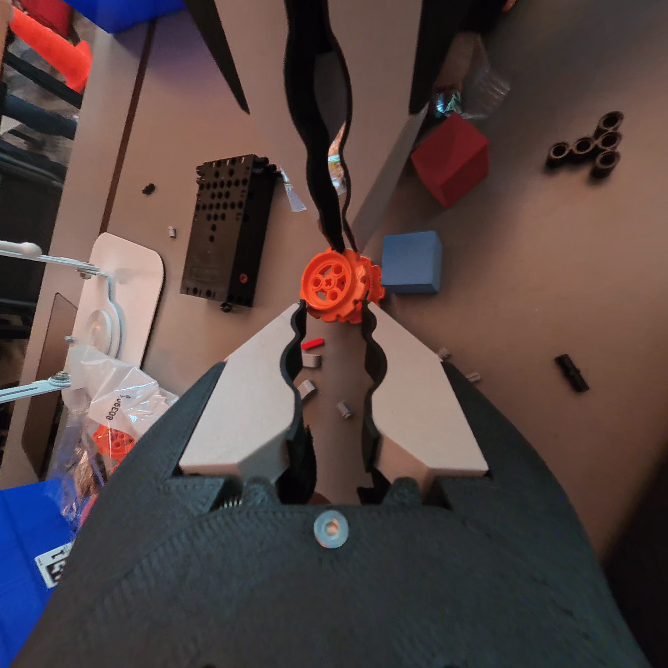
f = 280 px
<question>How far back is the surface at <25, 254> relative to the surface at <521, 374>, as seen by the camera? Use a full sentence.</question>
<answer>With the surface at <521, 374> set to zero depth, the surface at <25, 254> sits at 5.6 cm.</answer>
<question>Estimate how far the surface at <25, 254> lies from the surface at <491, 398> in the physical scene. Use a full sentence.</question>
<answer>The direct distance between the surface at <491, 398> and the surface at <25, 254> works out to 29.7 cm.</answer>
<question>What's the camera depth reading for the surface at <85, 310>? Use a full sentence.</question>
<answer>Measured from the camera, the surface at <85, 310> is 34.8 cm away.</answer>
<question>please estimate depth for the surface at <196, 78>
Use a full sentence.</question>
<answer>The camera depth at the surface at <196, 78> is 27.3 cm.</answer>
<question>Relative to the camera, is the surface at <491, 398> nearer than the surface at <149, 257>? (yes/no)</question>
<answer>yes</answer>
